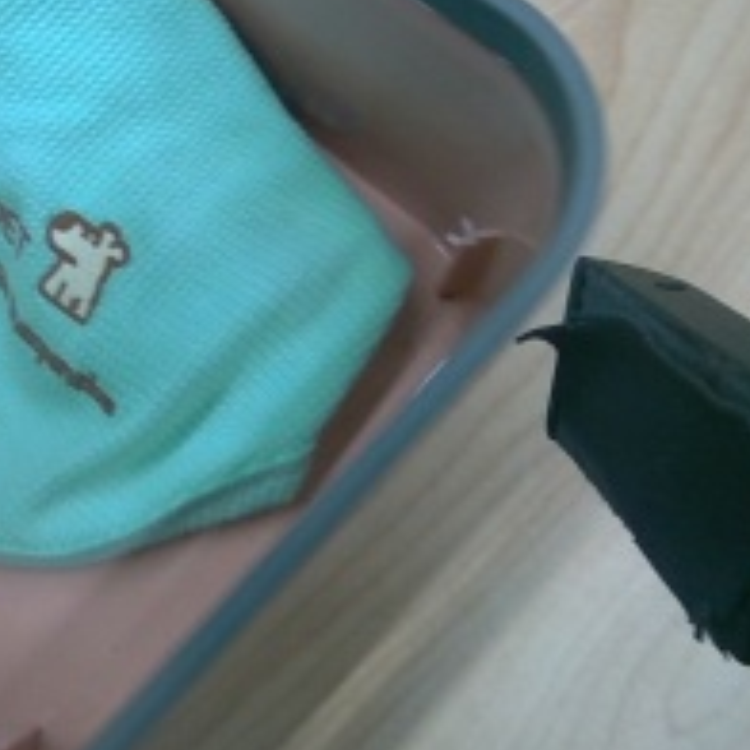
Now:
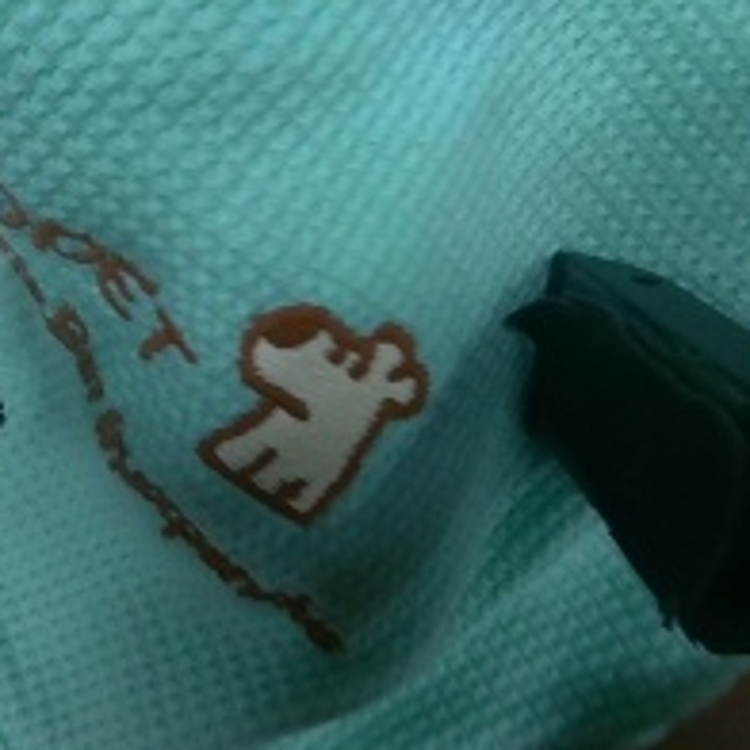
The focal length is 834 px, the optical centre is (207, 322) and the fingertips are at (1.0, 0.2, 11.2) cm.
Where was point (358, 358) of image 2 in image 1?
[95, 237]
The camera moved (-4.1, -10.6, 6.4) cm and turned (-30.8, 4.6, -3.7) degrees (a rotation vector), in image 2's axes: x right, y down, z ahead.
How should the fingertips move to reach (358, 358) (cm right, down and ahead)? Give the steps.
Same point in image 1: (95, 237)
Lens distortion: small
Corrected for the turn = (95, 237) rotated by (30.8, -4.6, 3.7) degrees = (13, -317)
Parallax in y = -317 − 358 = -675 px
Pixels from centre = -317 − 322 = -639 px
Depth = (focal length × move down − pixels from centre × move ahead) ÷ parallax = (834 × (-10.6) − (-639) × 6.4) ÷ (-675) = (-8840.4 − (-4089.6)) ÷ (-675) = -4750.8 ÷ (-675) = 7.0 cm
Right of the camera = (x − centre x) × depth ÷ focal length = (358 − 207) × 7.0 ÷ 834 = 1.3 cm
Down from the camera = (y − centre y) × depth ÷ focal length = (358 − 322) × 7.0 ÷ 834 = 0.3 cm
From the fingertips = (right, down, depth) − fingertips = (1.3, 0.3, 7.0) − (1.0, 0.2, 11.2) = (0.3, 0.1, -4.2) cm
Is that point where the fingertips would close? maybe
